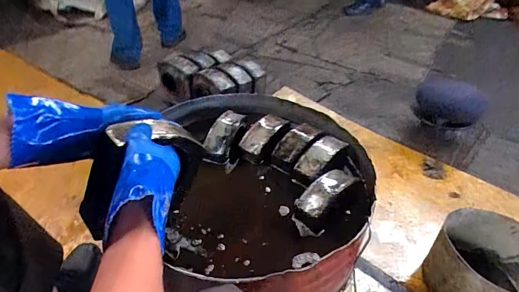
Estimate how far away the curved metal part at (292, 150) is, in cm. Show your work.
Opposite edges: (310, 125), (276, 166)
Real size ≈ 12.9 cm
Size in pixels = √((310 - 276)² + (166 - 125)²) = 53 px
Focal length ≈ 340 px
Distance = focal length · real size / size in pixels = 340 · 12.9 / 53 = 82.8 cm
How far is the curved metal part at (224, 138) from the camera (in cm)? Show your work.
Opposite edges: (245, 115), (226, 173)
Real size ≈ 15.5 cm
Size in pixels = √((245 - 226)² + (173 - 115)²) = 61 px
Distance = focal length · real size / size in pixels = 340 · 15.5 / 61 = 86.4 cm
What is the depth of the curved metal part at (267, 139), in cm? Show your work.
Opposite edges: (279, 117), (246, 159)
Real size ≈ 13.3 cm
Size in pixels = √((279 - 246)² + (159 - 117)²) = 53 px
Distance = focal length · real size / size in pixels = 340 · 13.3 / 53 = 85.3 cm
